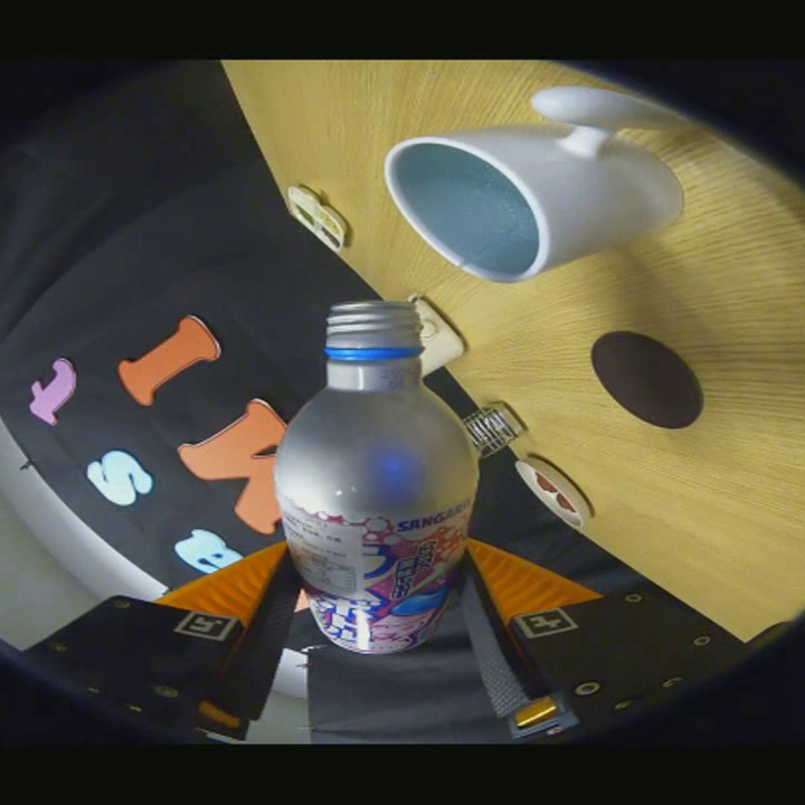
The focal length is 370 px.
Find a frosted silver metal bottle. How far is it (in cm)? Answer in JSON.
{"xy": [373, 451], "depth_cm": 9.2}
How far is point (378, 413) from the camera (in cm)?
9.7
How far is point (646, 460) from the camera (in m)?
0.23
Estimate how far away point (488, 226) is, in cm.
11.2
